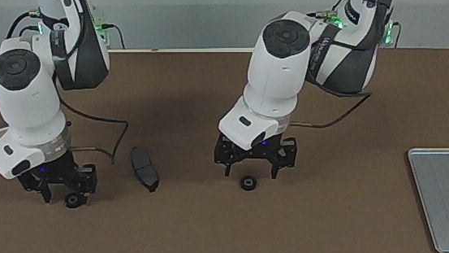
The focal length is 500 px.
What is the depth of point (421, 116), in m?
1.132
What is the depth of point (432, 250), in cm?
93.9
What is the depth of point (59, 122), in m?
0.797
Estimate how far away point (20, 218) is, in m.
0.966
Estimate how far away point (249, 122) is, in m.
0.795
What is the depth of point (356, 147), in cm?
108.2
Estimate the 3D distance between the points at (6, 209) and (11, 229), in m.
0.047
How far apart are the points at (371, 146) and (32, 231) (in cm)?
71.8
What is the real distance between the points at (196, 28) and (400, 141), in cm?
114.4
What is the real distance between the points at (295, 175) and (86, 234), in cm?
43.5
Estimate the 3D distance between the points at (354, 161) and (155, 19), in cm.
116.5
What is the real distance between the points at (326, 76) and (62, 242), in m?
0.570
